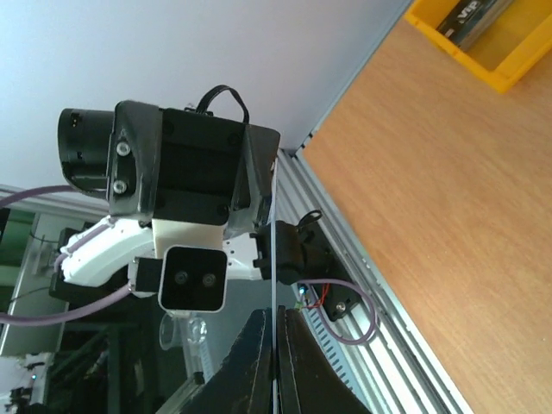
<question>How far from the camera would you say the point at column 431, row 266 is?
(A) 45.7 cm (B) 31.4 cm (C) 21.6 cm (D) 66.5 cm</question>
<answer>A</answer>
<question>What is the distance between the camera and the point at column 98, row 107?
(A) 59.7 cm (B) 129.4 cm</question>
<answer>A</answer>
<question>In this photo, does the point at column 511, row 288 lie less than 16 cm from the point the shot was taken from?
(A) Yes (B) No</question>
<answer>B</answer>
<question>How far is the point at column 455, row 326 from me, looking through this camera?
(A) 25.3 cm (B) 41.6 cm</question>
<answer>B</answer>
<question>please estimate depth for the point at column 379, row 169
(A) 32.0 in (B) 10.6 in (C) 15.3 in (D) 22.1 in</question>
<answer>D</answer>
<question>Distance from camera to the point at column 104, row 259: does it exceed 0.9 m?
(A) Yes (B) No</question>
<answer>B</answer>
